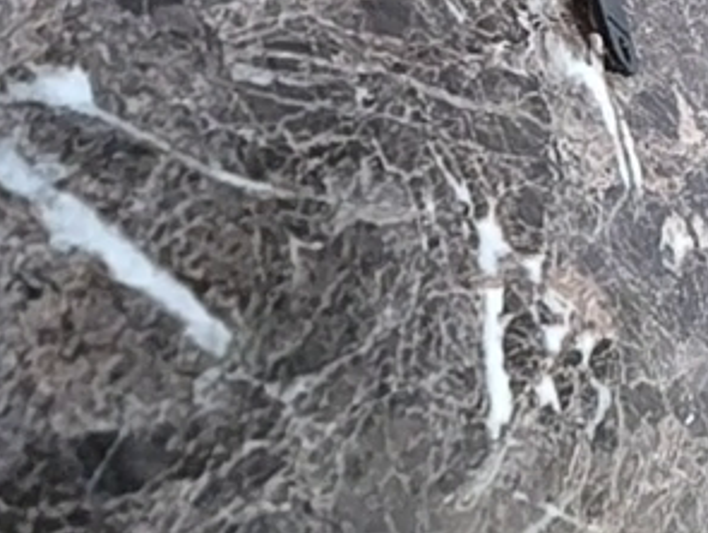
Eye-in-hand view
Seen from the camera, the spot at pixel <488, 174> lies at a depth of 151 millimeters.
Seen from the camera, the spot at pixel <560, 500> lies at a depth of 148 millimeters.
Seen from the camera, the spot at pixel <452, 529> lies at a depth of 130 millimeters.
Seen from the camera, the spot at pixel <274, 32> lies at a depth of 128 millimeters.
